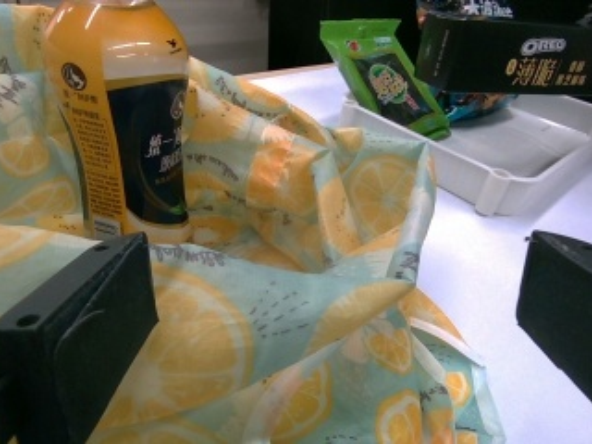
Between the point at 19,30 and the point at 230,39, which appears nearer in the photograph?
the point at 19,30

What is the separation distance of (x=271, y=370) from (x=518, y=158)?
425 mm

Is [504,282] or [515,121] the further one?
[515,121]

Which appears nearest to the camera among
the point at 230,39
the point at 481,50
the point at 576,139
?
the point at 481,50

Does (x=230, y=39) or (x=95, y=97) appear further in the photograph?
(x=230, y=39)

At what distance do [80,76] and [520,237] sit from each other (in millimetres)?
313

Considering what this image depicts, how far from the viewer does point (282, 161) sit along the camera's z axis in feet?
0.71

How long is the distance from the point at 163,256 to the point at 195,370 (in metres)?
0.03

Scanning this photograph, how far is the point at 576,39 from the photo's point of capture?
0.33 m

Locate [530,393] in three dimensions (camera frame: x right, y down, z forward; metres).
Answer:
(0.119, 0.087, 0.203)

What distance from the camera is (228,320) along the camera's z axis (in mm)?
104

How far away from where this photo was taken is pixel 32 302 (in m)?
0.06

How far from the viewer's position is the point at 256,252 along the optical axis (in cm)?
25.0

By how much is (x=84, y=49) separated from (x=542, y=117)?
574 millimetres

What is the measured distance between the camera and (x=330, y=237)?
0.19 m

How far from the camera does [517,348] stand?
8.86 inches

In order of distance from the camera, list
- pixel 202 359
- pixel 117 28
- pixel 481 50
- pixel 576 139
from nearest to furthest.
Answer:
1. pixel 202 359
2. pixel 117 28
3. pixel 481 50
4. pixel 576 139

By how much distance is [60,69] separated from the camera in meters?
0.16

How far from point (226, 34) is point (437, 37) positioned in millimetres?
1558

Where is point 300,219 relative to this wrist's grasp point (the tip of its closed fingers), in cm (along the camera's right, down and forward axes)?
(-0.6, -0.9, 11.1)

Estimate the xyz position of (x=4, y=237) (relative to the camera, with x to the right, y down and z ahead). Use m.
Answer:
(-0.064, 0.003, 0.087)

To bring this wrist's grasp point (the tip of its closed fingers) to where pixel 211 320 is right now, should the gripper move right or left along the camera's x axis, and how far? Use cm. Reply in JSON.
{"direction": "left", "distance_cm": 3.0}

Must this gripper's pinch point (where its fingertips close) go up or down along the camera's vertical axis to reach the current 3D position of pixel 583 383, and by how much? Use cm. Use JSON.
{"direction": "down", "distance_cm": 2.3}

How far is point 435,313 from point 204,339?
0.527ft

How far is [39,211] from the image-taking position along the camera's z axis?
200 mm

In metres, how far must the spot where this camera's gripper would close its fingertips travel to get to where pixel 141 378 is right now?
0.06

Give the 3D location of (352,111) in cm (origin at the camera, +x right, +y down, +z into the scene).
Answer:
(5.6, -11.0, 40.1)
